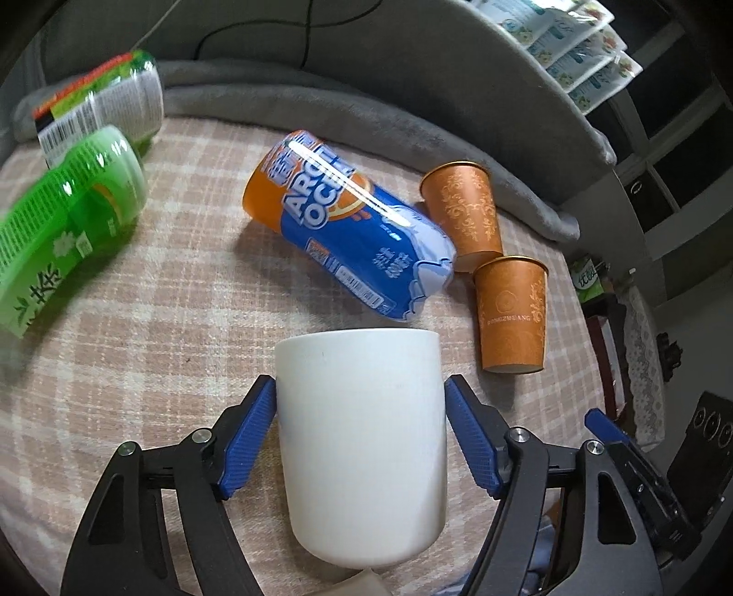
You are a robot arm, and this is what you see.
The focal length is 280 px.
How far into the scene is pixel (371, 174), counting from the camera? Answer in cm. approx. 25.2 centimeters
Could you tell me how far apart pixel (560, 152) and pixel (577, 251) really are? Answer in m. approx. 0.383 meters
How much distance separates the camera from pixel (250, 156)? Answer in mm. approx. 199 millimeters
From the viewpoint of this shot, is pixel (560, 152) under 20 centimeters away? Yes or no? no
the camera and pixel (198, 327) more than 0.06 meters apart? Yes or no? yes
